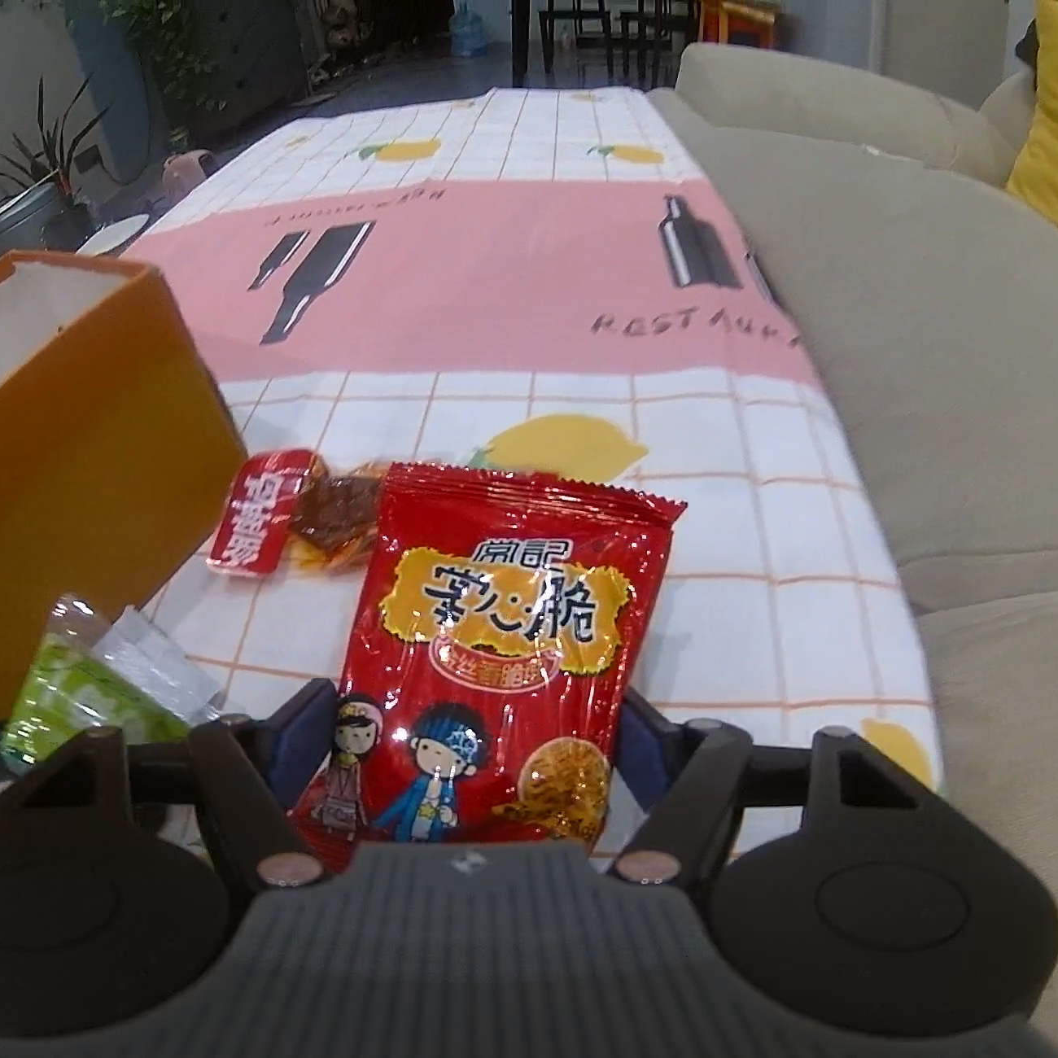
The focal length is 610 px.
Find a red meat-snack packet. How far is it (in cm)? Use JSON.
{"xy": [509, 592], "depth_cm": 13.7}
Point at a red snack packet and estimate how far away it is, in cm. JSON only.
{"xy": [265, 494], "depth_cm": 24.4}
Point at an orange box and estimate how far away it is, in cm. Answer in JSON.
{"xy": [43, 442], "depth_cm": 16.5}
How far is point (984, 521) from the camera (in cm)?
21.9
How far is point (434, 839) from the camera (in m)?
0.118
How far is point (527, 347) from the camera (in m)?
0.304
